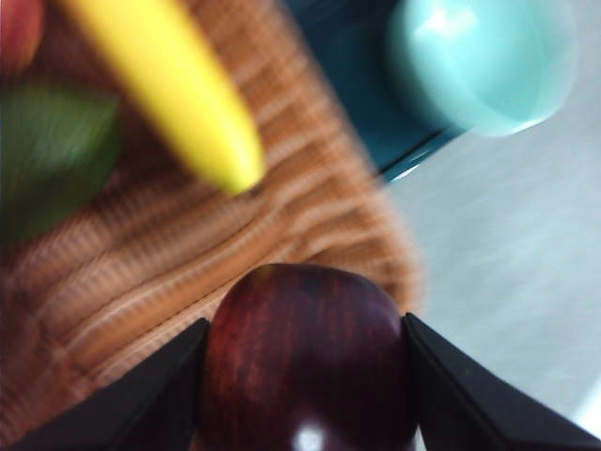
<question>Please determine how far apart the point at 171,46 and the plum at pixel 305,361 are. Measure in m. Reply in plain English.</question>
<answer>Straight-line distance, the point at 171,46 to the plum at pixel 305,361: 0.161 m.</answer>
<question>If I'm looking through this camera, how far away is the point at 474,186 (m)? Reply in plain English.</question>
<answer>The point at 474,186 has a depth from the camera of 0.328 m.</answer>
<question>From where this photo was taken, how far away is the plum at pixel 305,361 (m)? Reply in plain English.</question>
<answer>The plum at pixel 305,361 is at a depth of 0.090 m.</answer>
